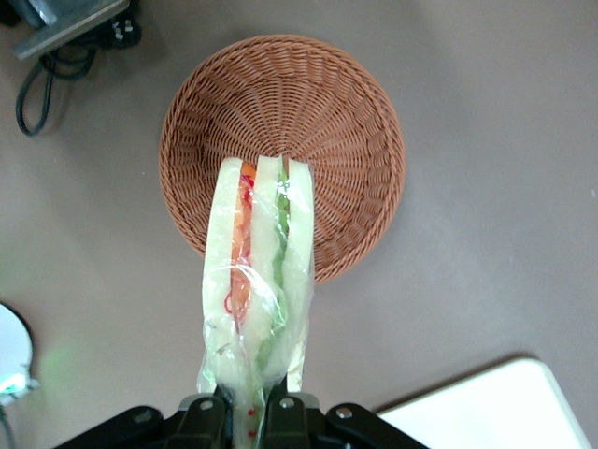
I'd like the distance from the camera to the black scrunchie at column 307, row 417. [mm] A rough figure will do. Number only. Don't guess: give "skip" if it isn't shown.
skip
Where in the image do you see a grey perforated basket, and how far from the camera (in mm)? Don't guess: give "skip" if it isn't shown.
skip
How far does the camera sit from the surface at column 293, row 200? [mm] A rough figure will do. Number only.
149
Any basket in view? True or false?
True
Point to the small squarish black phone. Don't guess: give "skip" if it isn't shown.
skip
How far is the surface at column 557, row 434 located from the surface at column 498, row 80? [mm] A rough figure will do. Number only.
475
